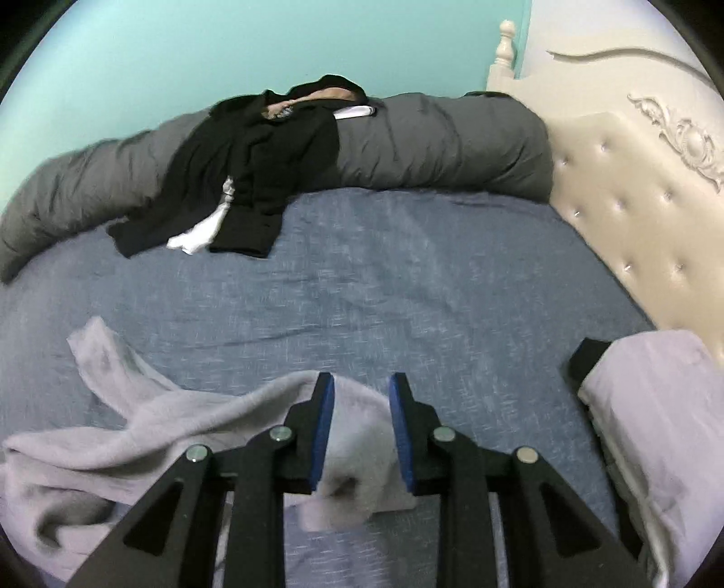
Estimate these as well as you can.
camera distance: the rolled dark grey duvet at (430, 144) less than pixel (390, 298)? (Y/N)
N

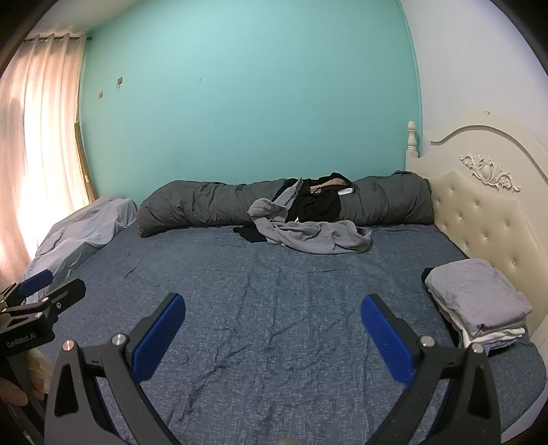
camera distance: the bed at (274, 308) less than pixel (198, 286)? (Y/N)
Y

